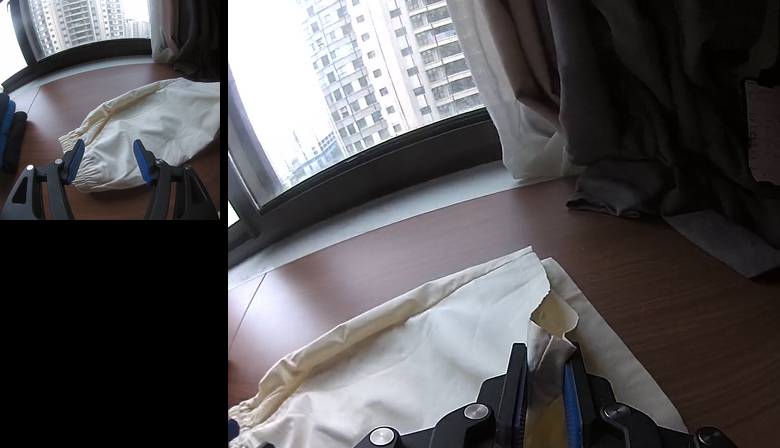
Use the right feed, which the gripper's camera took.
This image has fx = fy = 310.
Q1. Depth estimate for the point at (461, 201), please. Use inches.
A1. 18.8 in or so.

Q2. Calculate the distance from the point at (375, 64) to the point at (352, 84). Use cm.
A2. The distance is about 5.9 cm.

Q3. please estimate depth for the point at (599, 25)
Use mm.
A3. Its depth is about 223 mm.

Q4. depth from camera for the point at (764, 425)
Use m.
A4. Depth: 0.124 m.

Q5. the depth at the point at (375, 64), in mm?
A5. It's about 477 mm away.

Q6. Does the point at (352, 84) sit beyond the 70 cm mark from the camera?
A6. No.

